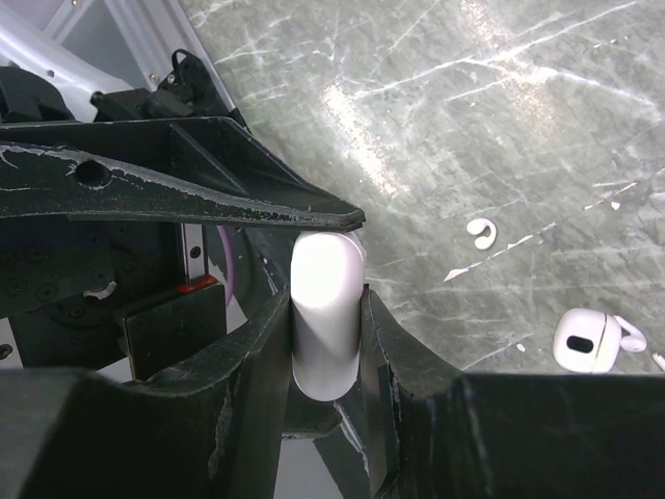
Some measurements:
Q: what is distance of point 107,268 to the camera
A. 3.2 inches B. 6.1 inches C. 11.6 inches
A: B. 6.1 inches
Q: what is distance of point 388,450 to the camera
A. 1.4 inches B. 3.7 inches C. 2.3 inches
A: C. 2.3 inches
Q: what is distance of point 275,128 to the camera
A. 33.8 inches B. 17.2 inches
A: B. 17.2 inches
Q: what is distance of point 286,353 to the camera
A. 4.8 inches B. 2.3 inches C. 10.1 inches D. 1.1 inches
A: A. 4.8 inches
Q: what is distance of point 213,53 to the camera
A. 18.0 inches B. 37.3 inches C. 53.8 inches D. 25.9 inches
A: A. 18.0 inches
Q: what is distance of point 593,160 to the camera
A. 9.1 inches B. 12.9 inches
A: B. 12.9 inches
